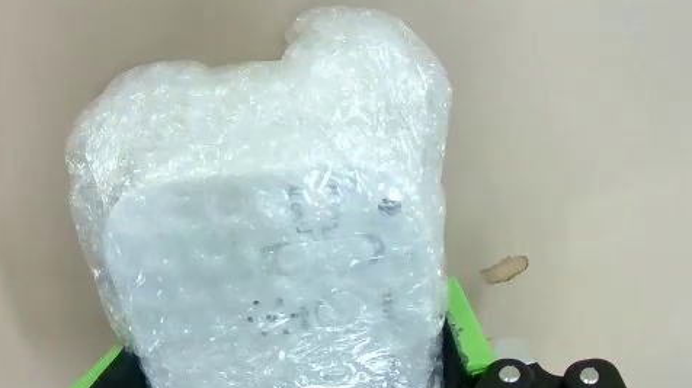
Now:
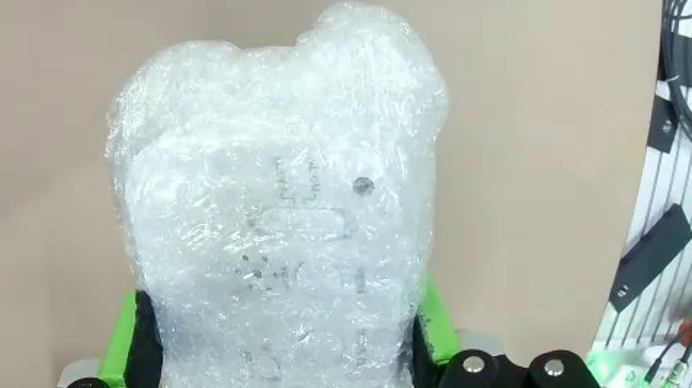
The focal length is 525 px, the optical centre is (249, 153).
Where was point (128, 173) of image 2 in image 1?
moved
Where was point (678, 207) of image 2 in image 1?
out of view
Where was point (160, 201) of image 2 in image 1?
moved
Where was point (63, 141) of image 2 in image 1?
hidden
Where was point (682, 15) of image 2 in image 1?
out of view
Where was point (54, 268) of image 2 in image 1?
out of view
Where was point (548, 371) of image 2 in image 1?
on the gripper
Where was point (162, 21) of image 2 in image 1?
hidden
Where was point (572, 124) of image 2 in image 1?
out of view
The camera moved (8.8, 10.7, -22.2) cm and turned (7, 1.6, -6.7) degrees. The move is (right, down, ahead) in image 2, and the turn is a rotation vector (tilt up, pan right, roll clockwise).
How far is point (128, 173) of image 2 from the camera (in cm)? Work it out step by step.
In image 1: it moved, so can't triangulate
Estimated depth ~ 12.3 cm
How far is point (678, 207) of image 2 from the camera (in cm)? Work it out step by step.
In image 1: out of view, so can't triangulate
Estimated depth ~ 50.3 cm
